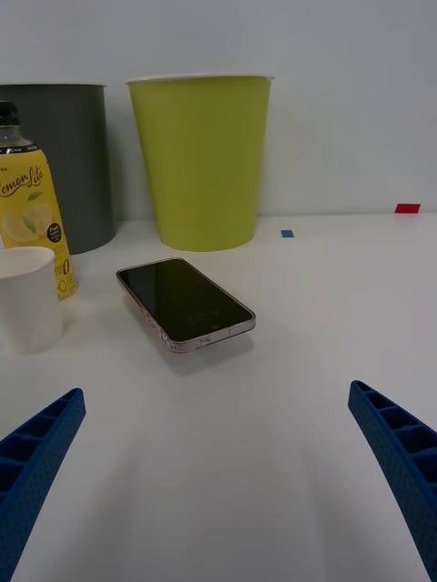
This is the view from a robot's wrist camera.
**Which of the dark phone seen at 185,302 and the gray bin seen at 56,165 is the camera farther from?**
The gray bin is the farther one.

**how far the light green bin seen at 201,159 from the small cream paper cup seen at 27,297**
Best guess: 285 millimetres.

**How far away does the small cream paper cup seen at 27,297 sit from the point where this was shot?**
Somewhere near 298 millimetres.

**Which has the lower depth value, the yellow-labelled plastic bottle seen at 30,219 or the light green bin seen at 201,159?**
The yellow-labelled plastic bottle is nearer the lens.

